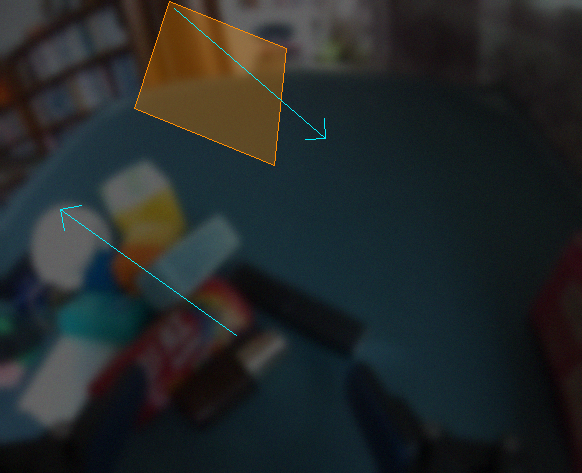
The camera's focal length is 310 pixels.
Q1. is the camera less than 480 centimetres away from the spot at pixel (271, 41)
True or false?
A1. true

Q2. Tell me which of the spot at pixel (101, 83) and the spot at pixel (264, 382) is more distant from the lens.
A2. the spot at pixel (101, 83)

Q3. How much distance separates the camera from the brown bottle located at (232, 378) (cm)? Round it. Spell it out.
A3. twelve centimetres

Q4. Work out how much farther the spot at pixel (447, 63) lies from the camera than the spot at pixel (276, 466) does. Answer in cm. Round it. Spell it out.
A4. thirty-three centimetres

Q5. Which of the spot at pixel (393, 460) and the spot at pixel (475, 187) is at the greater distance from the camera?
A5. the spot at pixel (475, 187)

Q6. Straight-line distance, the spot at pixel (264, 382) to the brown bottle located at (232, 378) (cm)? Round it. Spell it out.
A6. two centimetres

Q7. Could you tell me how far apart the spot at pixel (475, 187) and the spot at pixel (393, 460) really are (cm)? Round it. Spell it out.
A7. twenty-four centimetres

